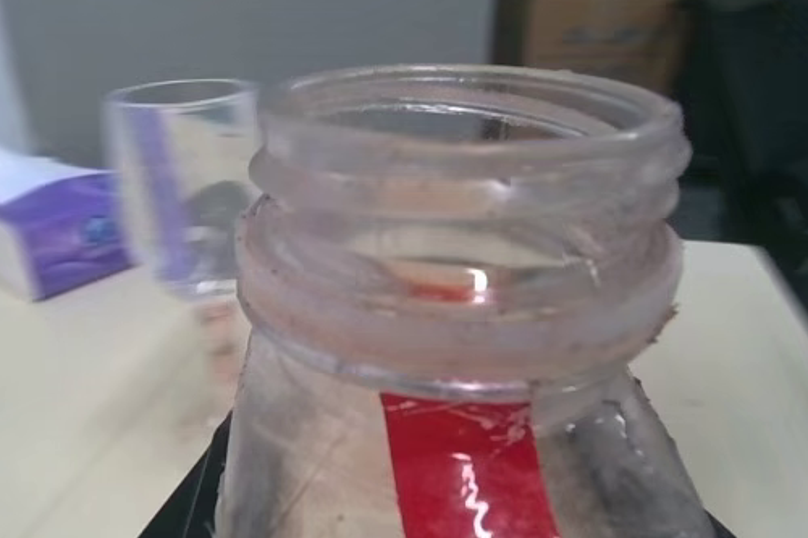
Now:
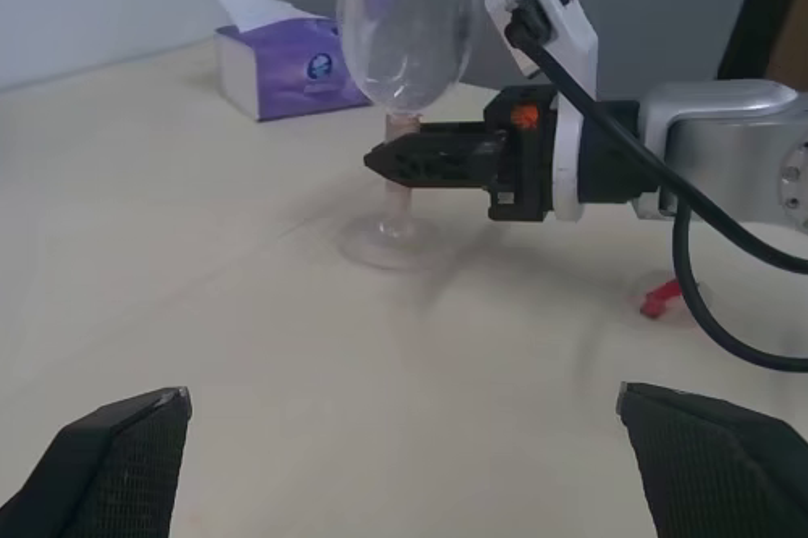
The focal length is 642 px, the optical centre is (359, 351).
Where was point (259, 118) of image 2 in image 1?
[34, 299]
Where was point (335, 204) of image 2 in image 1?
[150, 398]
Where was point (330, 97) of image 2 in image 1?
[115, 258]
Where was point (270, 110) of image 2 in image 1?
[46, 287]
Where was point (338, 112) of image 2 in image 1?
[128, 271]
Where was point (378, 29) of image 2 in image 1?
[167, 231]
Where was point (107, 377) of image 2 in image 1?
out of view
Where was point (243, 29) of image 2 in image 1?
out of view
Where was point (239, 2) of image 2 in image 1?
out of view
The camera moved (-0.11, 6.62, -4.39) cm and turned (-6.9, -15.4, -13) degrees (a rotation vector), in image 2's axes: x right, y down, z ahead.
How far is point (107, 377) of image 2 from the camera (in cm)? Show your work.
In image 1: out of view, so can't triangulate
Depth by eye ≈ 28.7 cm
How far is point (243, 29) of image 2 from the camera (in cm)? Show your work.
In image 1: out of view, so can't triangulate
Depth by eye ≈ 55.2 cm
